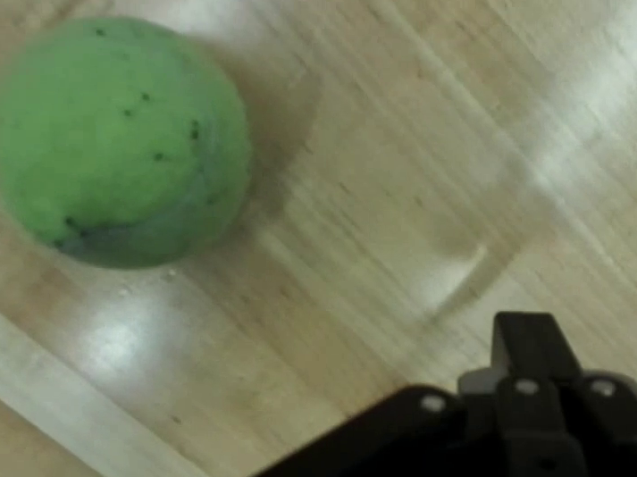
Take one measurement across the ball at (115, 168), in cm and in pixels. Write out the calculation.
True size ≈ 6.2 cm
Endpoints: (107, 266), (129, 17)
Apparent size = √((129 - 107)² + (266 - 17)²) = 250 px
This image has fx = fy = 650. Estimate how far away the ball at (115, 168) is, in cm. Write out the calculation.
Depth = focal length · true size / apparent size = 650 · 6.2 / 250 = 16.1 cm
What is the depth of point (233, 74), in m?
0.20
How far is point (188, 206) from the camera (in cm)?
16.1
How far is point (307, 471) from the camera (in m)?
0.10
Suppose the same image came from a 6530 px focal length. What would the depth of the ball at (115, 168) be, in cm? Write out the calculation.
Depth = focal length · true size / apparent size = 6530 · 6.2 / 250 = 161.9 cm
